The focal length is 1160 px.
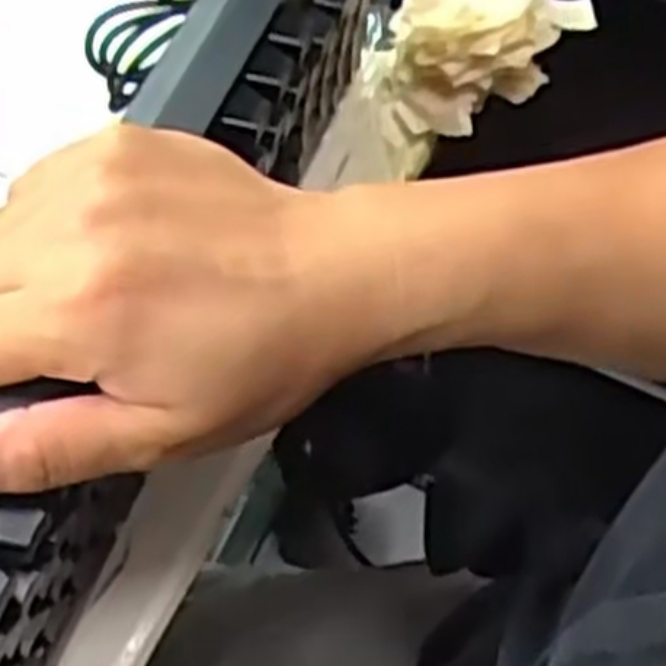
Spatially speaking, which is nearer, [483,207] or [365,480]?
[483,207]

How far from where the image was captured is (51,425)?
28.4cm

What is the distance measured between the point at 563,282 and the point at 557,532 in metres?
0.087

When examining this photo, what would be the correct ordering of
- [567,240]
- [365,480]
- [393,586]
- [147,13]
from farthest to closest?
[365,480] > [393,586] > [147,13] > [567,240]

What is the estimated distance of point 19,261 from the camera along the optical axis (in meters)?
0.294

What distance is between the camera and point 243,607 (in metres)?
0.684

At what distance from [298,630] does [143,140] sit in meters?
0.372

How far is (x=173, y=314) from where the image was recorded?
11.32 inches

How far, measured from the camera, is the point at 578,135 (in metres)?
0.556

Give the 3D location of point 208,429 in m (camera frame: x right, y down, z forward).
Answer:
(-0.032, 0.025, 0.298)

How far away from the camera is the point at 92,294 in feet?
0.919

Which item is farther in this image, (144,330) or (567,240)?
(567,240)

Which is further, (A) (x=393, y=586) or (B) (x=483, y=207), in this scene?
(A) (x=393, y=586)

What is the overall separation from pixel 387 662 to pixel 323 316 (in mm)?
303

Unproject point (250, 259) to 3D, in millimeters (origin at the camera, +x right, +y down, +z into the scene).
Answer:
(-22, -19, 306)

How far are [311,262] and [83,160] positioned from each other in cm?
6.8

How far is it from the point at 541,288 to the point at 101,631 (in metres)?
0.205

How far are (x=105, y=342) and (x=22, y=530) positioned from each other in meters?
0.061

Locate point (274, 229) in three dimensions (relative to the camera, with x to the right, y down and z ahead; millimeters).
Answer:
(-16, -29, 317)

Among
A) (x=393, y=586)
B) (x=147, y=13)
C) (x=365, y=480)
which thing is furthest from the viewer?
(x=365, y=480)

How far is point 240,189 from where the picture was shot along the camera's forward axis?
1.064 feet

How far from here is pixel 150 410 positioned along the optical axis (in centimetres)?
29.2

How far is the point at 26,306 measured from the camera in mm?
285
